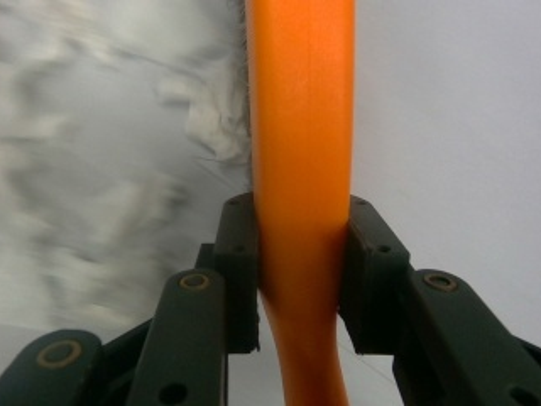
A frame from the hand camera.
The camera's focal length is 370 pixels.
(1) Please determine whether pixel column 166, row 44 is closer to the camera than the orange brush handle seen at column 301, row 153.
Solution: nope
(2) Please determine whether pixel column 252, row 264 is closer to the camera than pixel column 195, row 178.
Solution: yep
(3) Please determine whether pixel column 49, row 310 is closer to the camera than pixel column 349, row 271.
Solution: nope
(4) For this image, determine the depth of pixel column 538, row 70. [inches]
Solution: 6.1 inches
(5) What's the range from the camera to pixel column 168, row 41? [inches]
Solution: 5.6 inches
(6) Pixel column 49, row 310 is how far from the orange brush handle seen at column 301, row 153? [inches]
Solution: 5.4 inches
